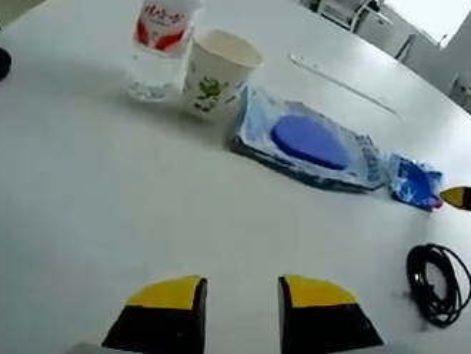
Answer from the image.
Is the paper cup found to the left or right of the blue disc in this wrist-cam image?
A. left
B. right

A.

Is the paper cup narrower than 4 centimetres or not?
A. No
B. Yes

A.

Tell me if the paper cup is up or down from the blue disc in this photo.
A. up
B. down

A.

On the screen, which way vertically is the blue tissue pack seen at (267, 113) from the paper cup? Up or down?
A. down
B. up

A.

